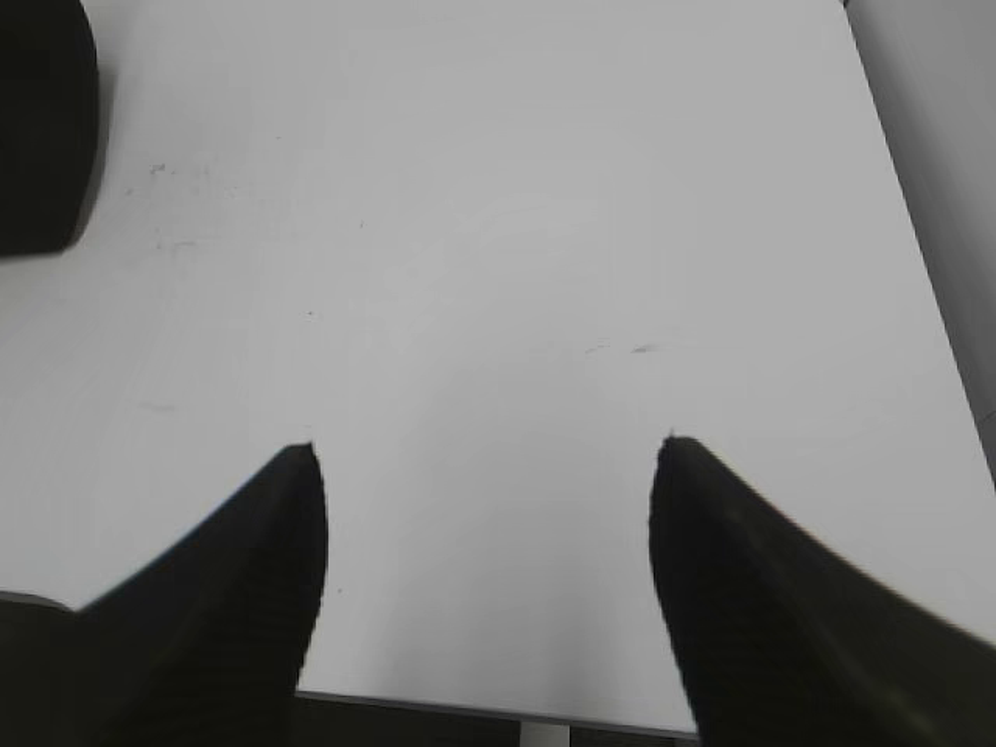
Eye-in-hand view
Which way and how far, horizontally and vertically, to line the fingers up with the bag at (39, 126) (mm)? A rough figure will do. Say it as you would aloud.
two hundred two millimetres to the left, nineteen millimetres up
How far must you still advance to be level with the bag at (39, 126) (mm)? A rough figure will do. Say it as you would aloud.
two hundred sixty-seven millimetres
